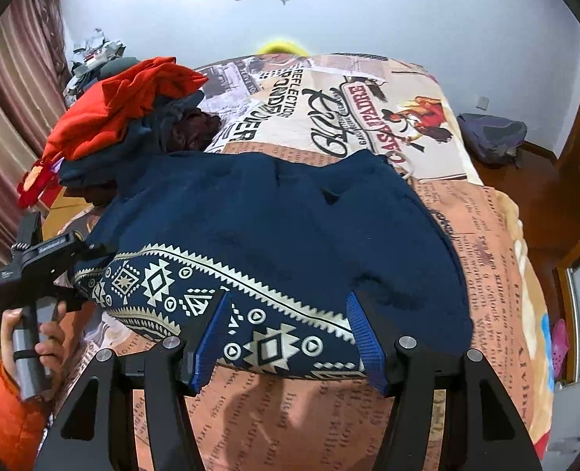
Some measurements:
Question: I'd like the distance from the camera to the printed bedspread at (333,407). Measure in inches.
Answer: about 4.5 in

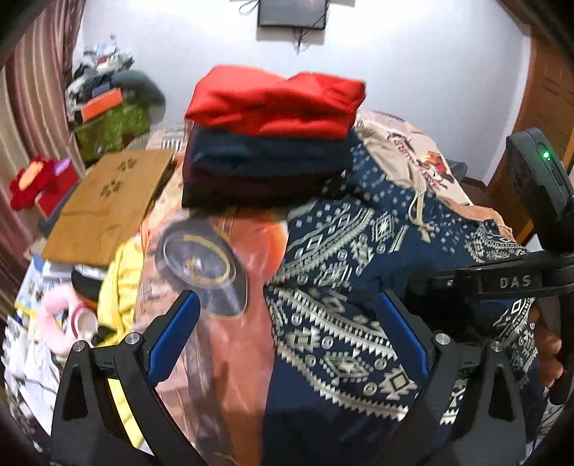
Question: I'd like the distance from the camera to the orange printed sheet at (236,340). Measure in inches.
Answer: about 8.4 in

